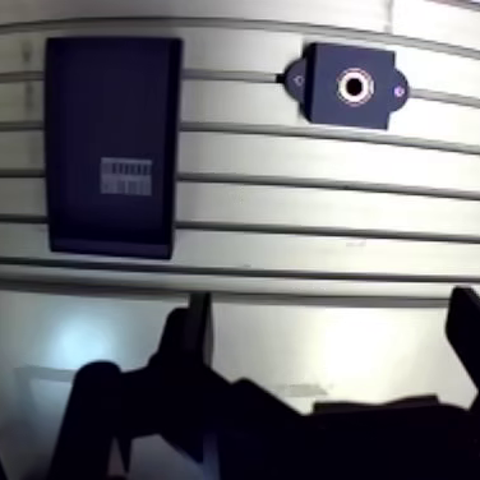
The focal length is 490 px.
(1) Tapping the blue housing on its right edge sends it which way, away from the centre or toward the centre of the image?
Solution: Toward the centre
(2) Splitting the photo down the middle, which half would be wrong to throw away if the blue housing is needed, left or right?
Solution: Right
